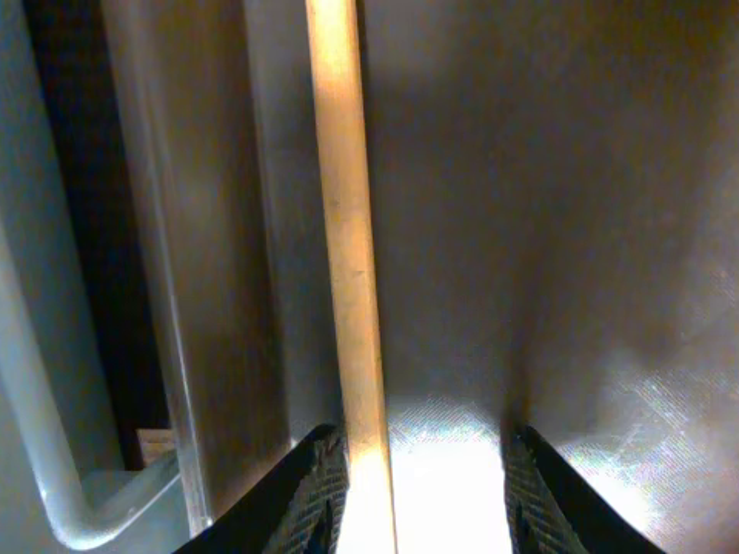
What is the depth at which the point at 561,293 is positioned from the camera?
83mm

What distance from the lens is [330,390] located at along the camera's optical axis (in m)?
0.095

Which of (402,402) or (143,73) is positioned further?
(402,402)

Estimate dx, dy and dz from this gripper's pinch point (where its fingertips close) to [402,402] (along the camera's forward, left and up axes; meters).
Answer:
(-0.001, 0.002, 0.010)

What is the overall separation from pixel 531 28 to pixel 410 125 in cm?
2.3

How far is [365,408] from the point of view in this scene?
92 millimetres

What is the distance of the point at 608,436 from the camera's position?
88 mm

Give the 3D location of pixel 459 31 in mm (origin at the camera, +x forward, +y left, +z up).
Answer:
(75, -14, 38)

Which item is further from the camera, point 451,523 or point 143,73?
point 451,523

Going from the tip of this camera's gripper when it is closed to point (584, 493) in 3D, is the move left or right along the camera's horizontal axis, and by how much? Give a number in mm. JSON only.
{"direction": "right", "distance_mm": 21}

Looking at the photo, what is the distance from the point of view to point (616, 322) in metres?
0.083

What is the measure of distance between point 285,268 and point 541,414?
5.4 centimetres

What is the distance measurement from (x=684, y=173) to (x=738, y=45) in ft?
0.064

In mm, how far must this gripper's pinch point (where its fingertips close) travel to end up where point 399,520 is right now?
17

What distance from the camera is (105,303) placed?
0.325 ft

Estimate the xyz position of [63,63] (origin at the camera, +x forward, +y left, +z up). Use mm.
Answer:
(88, 51, 36)

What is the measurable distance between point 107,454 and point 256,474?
3.1cm

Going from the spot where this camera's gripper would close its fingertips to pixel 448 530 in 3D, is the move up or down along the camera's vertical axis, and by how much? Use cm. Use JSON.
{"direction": "down", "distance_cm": 1.7}

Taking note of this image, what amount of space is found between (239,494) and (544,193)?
0.249ft

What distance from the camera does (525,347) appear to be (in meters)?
0.087

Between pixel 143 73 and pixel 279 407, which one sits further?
pixel 279 407

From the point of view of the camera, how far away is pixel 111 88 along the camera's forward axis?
0.288 feet

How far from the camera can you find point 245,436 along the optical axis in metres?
0.093

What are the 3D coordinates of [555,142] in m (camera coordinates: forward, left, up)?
(0.077, -0.030, 0.021)
